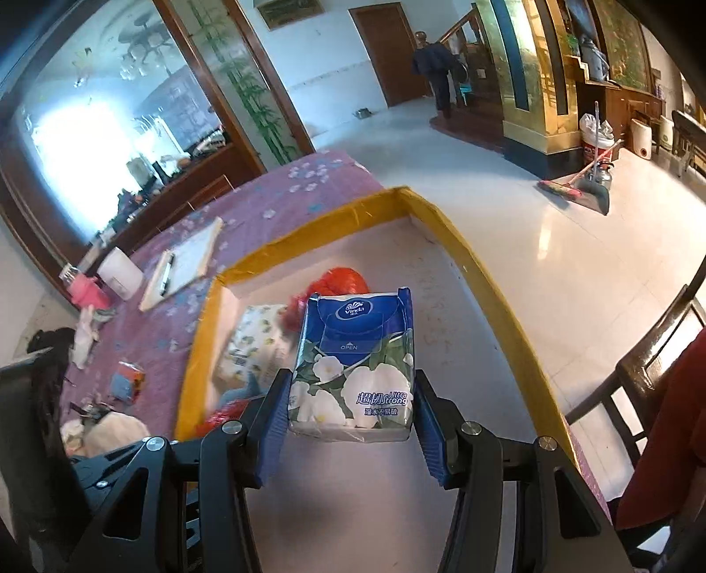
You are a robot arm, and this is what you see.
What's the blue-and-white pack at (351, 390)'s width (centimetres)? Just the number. 5
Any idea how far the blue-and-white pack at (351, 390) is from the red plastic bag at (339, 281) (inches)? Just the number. 4
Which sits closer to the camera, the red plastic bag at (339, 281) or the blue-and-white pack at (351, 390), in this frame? blue-and-white pack
